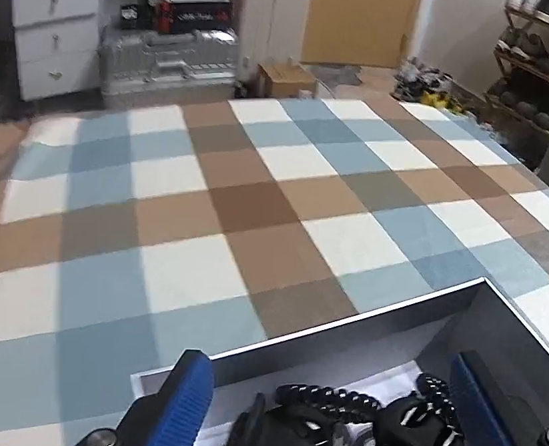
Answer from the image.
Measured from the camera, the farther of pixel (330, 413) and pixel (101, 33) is pixel (101, 33).
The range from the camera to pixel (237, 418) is 0.187 m.
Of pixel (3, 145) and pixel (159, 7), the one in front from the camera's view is pixel (3, 145).
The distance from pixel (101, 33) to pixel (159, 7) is 0.330 m.
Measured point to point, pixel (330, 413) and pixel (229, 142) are 0.322 m apart.
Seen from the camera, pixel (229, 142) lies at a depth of 0.430 m.
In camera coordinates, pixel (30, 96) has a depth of 1.376 m.
